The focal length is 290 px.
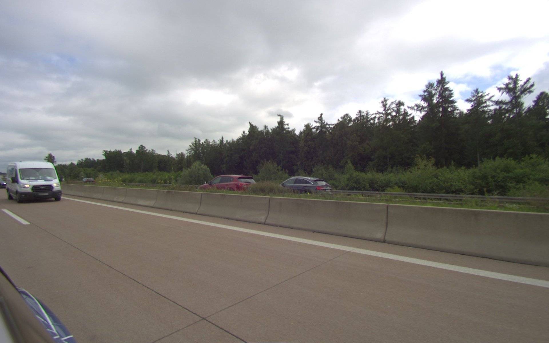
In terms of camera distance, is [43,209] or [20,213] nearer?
[20,213]

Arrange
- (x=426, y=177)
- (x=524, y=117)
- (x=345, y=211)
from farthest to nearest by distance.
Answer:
1. (x=524, y=117)
2. (x=426, y=177)
3. (x=345, y=211)

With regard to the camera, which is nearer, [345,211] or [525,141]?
[345,211]

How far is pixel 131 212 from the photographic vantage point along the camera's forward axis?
38.4 feet

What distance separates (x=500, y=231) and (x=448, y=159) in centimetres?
8287

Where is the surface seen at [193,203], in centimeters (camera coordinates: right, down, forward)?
(-303, 124, 1119)

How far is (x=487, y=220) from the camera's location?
16.7ft

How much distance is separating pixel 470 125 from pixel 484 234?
3167 inches

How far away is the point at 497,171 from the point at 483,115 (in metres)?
37.5

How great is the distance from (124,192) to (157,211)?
4.92 metres

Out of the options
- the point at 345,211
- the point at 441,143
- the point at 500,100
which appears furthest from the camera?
the point at 441,143

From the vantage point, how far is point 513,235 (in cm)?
485

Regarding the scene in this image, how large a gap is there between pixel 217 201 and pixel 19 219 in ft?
23.8

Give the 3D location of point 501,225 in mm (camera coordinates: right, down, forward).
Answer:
(4006, 937, 4954)

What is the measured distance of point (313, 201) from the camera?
24.8 ft

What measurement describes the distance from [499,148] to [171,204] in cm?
7474

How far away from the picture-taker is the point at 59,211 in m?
12.3

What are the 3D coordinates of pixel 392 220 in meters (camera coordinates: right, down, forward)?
(2.64, 1.04, 6.15)

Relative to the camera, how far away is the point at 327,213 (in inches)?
283

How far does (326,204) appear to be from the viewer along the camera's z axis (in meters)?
7.25

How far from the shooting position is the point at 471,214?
5275 millimetres

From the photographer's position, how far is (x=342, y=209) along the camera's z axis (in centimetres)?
698

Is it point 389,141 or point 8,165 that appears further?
point 389,141
